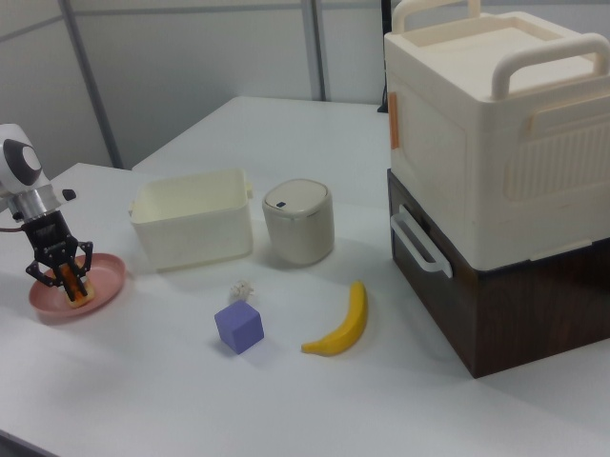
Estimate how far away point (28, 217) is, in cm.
110.7
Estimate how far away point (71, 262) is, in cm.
114.7
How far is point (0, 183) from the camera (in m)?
0.994
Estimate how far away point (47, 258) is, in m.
1.137
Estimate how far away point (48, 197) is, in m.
1.110
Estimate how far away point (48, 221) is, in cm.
110.9
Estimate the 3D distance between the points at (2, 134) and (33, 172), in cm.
9.2
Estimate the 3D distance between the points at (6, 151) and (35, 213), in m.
0.146
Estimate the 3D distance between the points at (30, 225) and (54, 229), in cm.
4.4
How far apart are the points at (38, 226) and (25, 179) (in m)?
0.121
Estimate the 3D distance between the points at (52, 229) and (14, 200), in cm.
8.6
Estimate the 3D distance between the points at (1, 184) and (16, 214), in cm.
10.8
